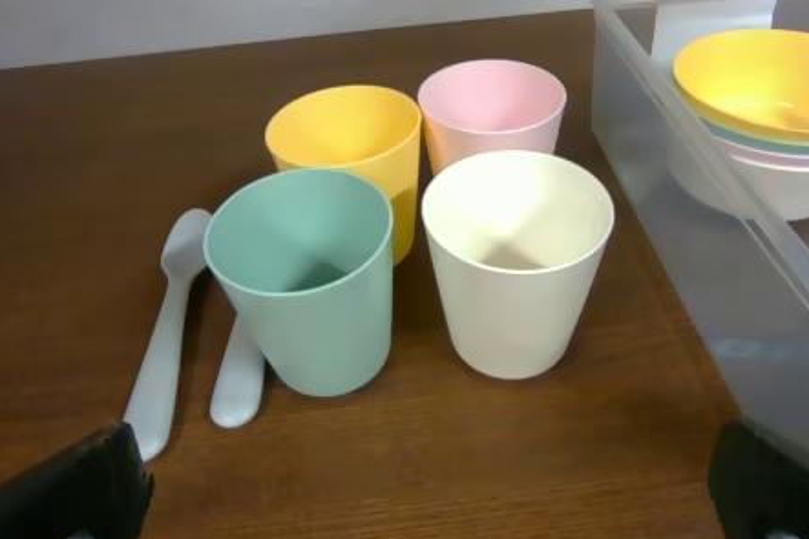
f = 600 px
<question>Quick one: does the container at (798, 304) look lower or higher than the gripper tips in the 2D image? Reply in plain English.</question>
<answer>In the 2D image, the container at (798, 304) appears higher than the gripper tips.</answer>
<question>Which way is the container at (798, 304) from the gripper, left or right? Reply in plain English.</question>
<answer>Compared with the jaws, the container at (798, 304) is off to the right.</answer>
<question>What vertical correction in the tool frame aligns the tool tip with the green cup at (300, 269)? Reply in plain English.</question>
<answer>The up/down offset of the green cup at (300, 269) from the tool axis, in the gripper's own frame, is 6.8 cm down.</answer>
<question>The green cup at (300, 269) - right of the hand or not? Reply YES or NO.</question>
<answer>NO</answer>
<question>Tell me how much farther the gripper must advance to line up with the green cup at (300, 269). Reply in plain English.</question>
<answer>For the fingertips to be even with the green cup at (300, 269), the arm must advance 18.6 cm.</answer>
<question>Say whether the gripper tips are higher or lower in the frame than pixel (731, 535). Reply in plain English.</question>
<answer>In the frame, the gripper tips appear higher than pixel (731, 535).</answer>
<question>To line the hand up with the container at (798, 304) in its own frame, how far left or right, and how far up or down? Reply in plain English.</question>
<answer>The sideways and vertical offset from the gripper's axis to the container at (798, 304) is 12.1 cm to the right and 3.2 cm down.</answer>
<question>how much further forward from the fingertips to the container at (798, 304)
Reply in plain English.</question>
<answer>In the pointing direction, the distance still to close between the jaws and the container at (798, 304) is 9.6 cm.</answer>
